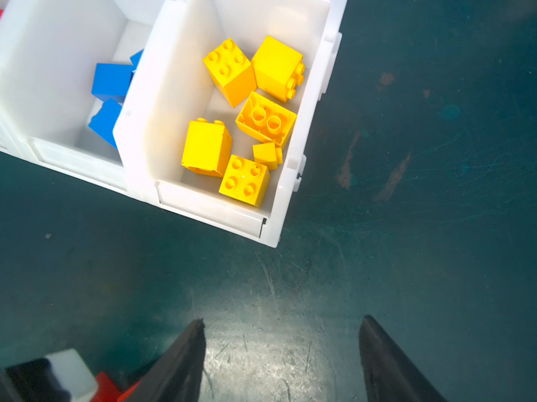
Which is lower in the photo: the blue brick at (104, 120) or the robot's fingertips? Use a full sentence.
The robot's fingertips are lower in the photo.
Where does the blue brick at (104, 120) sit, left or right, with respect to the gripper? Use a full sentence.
In the photo, the blue brick at (104, 120) is found to the left of the gripper.
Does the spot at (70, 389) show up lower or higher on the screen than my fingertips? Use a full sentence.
The spot at (70, 389) is lower in the photo.
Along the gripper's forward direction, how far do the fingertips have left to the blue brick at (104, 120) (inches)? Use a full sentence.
To be level with the blue brick at (104, 120), the gripper must still advance 6.6 in.
